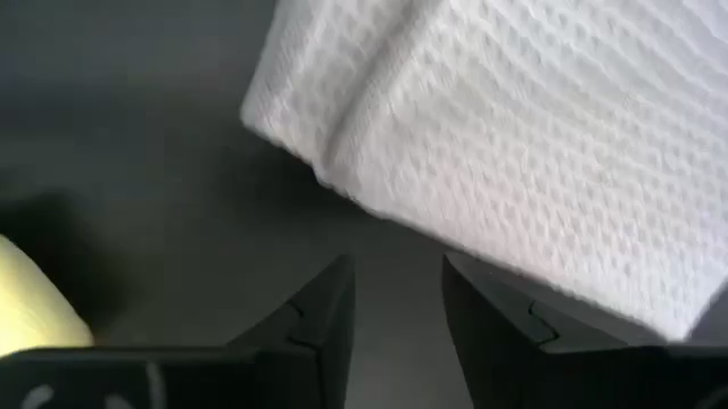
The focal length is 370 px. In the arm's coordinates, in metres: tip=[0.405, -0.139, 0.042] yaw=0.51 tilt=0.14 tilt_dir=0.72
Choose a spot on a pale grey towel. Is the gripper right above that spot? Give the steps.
Pale grey towel: at (513, 148)
Going straight down, the gripper lands at: (377, 220)
Gap right in the picture ~ 0.052 m
Gap up in the picture ~ 0.029 m
Picture right, in the arm's axes = (cos(yaw), sin(yaw)) = (cos(0.51), sin(0.51)) = (0.873, 0.488)
Picture up, in the arm's axes = (-sin(yaw), cos(yaw)) = (-0.488, 0.873)
Move = gap right * picture right + gap up * picture up = 0.052 * (0.873, 0.488) + 0.029 * (-0.488, 0.873) = (0.031, 0.051) m
Target = tip + move = (0.405, -0.139) + (0.031, 0.051) = (0.436, -0.088) m
Length of the move = sqrt(0.031**2 + 0.051**2) = 0.060 m
Lined up (within 0.02 m)? 0.060 >= 0.02, so no
